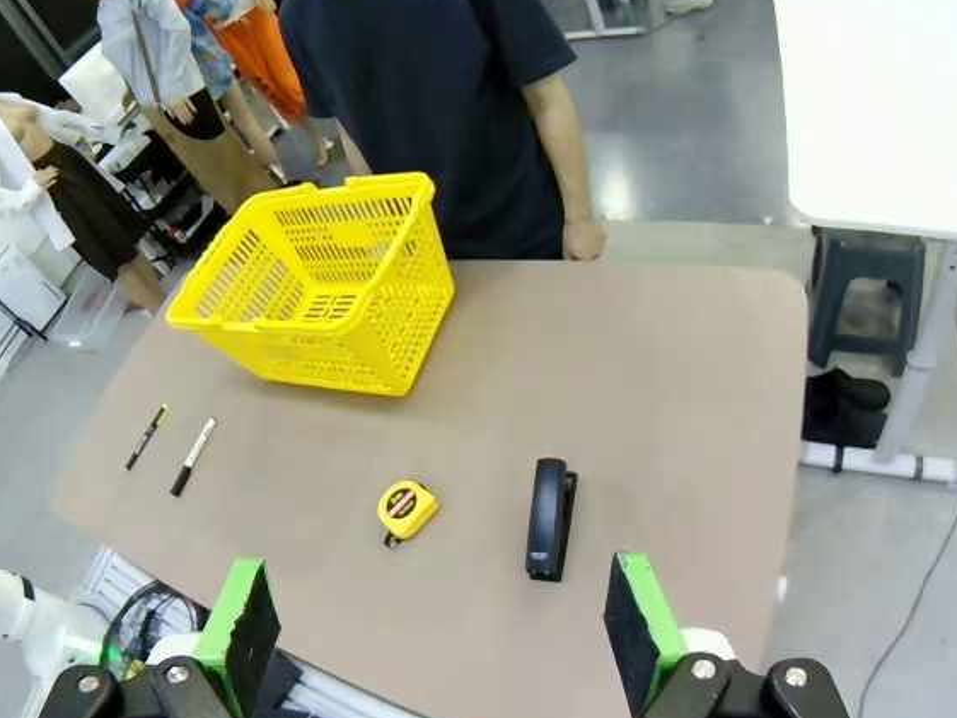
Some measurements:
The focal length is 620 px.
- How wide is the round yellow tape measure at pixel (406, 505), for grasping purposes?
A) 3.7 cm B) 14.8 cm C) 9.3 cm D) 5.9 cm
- D)
